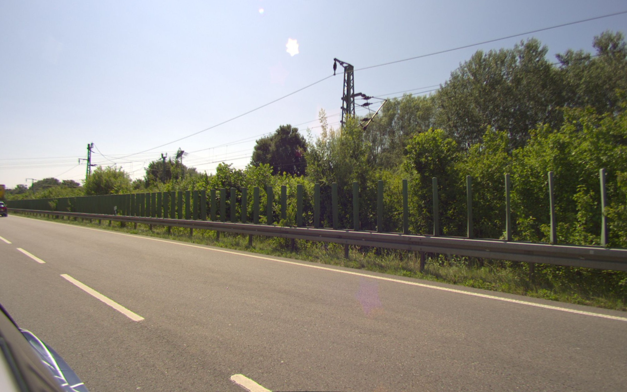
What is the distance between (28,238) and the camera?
545 inches

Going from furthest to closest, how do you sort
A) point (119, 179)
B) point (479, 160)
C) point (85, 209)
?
point (119, 179) > point (85, 209) > point (479, 160)

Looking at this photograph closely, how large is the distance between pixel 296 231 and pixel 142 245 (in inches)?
218

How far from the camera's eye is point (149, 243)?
11.5 m

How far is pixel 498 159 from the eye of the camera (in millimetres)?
8453

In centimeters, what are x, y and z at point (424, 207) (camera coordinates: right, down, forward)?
(333, 36, 938)

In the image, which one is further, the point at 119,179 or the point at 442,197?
the point at 119,179

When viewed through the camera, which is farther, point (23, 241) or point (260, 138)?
point (260, 138)

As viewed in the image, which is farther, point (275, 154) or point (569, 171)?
point (275, 154)

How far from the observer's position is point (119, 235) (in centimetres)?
1478

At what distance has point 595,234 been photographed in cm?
553

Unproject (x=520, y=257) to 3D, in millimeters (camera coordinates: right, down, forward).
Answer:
(3595, 1029, 5530)

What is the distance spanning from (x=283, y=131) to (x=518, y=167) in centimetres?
5047

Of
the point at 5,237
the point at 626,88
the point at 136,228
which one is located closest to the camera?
the point at 626,88

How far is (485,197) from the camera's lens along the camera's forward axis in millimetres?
8629

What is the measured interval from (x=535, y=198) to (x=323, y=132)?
7327 millimetres

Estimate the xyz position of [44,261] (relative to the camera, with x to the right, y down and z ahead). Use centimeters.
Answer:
(-693, 171, 854)

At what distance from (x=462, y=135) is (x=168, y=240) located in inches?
1324

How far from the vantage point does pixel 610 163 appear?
6943 millimetres

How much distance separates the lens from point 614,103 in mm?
30857

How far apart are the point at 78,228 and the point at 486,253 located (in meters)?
20.9

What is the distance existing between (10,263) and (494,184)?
41.0 feet

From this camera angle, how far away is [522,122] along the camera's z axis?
3606 centimetres
